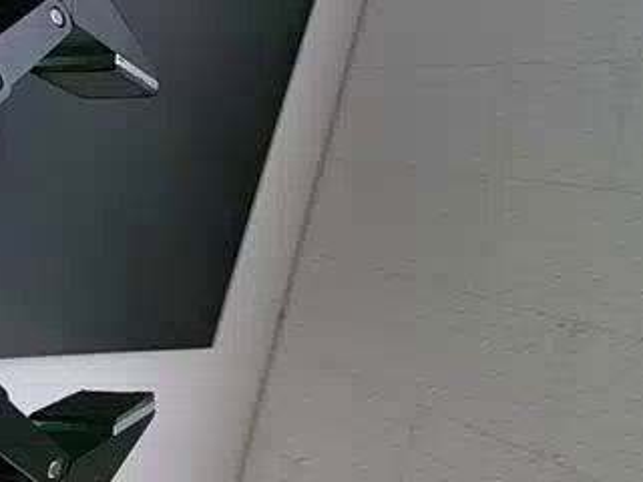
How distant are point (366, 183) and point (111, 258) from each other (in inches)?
26.84

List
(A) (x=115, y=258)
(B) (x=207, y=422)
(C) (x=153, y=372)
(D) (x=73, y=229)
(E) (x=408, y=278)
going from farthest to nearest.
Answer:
(B) (x=207, y=422), (E) (x=408, y=278), (C) (x=153, y=372), (A) (x=115, y=258), (D) (x=73, y=229)

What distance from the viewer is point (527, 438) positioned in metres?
0.89

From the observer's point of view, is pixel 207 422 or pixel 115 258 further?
pixel 207 422

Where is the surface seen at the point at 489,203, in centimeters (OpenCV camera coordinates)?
(41.2, -9.1, 103.2)

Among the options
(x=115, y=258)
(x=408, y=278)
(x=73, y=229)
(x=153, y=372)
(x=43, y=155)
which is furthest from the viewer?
(x=408, y=278)

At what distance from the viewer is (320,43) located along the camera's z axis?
1266mm

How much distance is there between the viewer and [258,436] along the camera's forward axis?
132.2cm

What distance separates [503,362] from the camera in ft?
3.12

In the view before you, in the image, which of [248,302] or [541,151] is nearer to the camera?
[541,151]

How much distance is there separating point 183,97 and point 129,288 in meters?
0.41

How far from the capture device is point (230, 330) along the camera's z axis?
120.0cm

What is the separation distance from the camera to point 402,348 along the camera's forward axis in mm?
1100

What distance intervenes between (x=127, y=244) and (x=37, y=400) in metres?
0.33

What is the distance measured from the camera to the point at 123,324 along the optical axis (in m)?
0.94

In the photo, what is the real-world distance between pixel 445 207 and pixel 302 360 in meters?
0.60

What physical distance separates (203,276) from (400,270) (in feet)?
1.63

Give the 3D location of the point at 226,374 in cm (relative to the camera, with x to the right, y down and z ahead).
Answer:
(-25.9, 36.8, 121.7)

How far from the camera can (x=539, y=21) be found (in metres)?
1.03

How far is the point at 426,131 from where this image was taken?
3.827 ft

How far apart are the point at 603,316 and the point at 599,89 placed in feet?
1.68

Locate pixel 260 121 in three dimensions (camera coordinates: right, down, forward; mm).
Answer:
(-150, -299, 1108)
